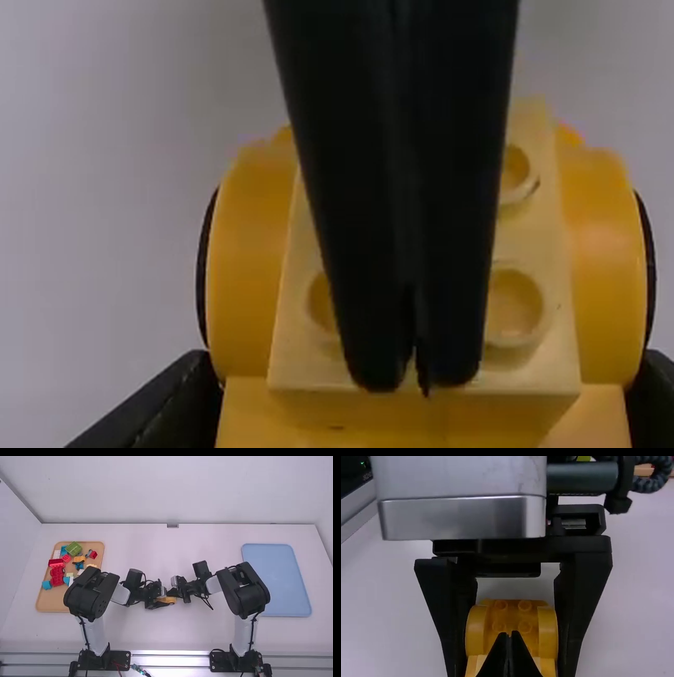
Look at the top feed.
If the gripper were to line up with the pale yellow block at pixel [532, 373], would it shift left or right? right
